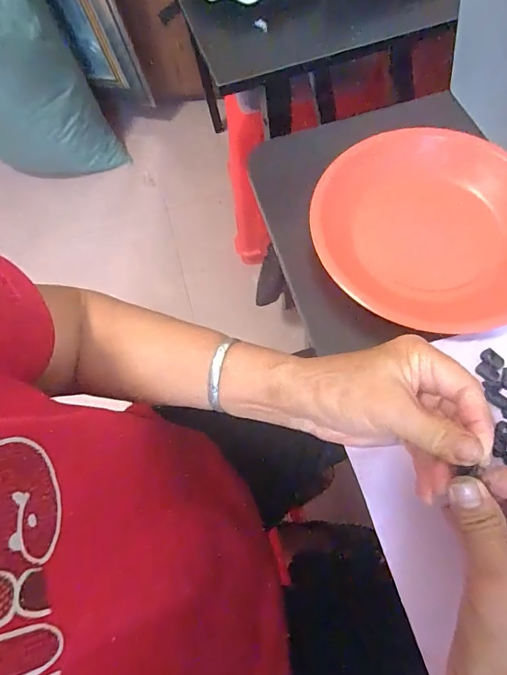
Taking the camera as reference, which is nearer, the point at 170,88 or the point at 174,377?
the point at 174,377

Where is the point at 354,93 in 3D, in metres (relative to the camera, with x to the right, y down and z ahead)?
(0.144, -0.348, 0.543)

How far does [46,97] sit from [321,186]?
1175 millimetres

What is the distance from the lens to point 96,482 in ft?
0.852

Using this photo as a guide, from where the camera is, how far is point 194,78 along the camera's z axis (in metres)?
1.407

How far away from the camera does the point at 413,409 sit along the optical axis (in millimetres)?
235

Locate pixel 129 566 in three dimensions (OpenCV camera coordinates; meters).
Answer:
(-0.066, 0.123, 0.257)

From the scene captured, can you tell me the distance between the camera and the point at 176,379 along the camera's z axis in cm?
32.0

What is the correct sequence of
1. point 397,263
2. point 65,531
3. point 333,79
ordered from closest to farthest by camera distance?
point 65,531
point 397,263
point 333,79

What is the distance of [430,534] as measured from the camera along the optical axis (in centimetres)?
26.3

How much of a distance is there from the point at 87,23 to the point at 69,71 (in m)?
0.180

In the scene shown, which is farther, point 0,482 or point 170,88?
point 170,88

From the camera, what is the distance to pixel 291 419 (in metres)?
0.287

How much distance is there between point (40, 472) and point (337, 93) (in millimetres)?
562

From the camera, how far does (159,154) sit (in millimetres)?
1437

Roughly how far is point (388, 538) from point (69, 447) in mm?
196

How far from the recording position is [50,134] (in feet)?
4.080

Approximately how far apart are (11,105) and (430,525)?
1.374 metres

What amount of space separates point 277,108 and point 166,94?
1085 mm

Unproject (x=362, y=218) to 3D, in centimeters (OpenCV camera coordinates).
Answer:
(9.5, -10.4, 34.3)

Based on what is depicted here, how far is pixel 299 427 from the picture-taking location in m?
0.286

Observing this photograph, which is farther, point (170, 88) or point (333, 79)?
point (170, 88)

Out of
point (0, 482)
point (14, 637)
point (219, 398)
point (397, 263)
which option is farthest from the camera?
point (397, 263)
